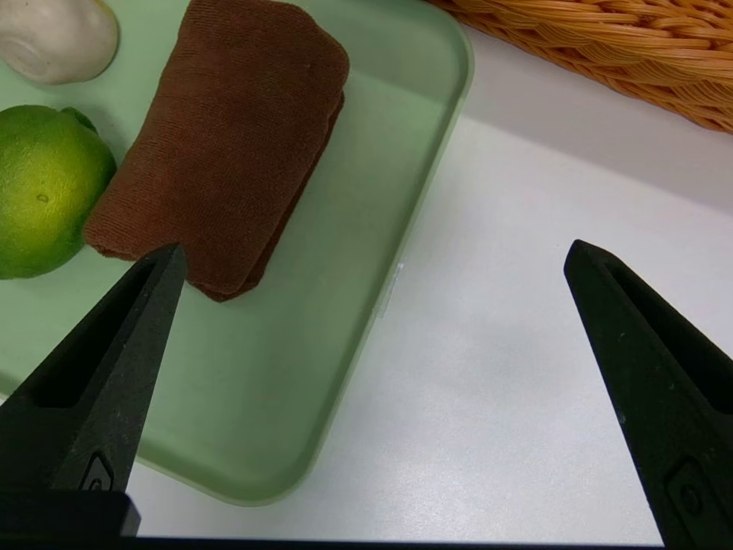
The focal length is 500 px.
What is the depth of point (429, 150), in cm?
26.0
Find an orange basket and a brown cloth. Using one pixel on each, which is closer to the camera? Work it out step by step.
Orange basket: at (712, 58), depth ≈ 17.0 cm
Brown cloth: at (223, 155), depth ≈ 20.7 cm
Compare the depths: 17.0 < 20.7
Closer to the camera: orange basket
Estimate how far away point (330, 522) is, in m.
0.248
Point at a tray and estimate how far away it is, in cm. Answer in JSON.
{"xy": [260, 356], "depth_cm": 25.4}
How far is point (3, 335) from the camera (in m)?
0.261
